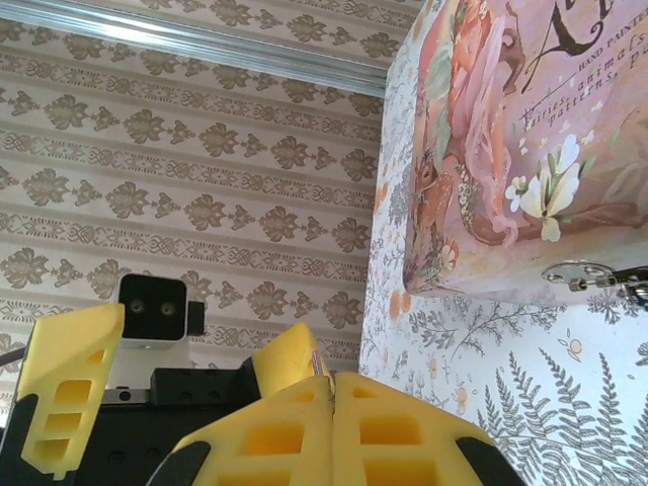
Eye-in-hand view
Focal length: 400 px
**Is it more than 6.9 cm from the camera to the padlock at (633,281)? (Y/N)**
Y

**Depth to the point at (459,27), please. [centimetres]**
21 cm

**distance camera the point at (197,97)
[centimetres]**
75 cm

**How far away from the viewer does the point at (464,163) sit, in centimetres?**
18 cm

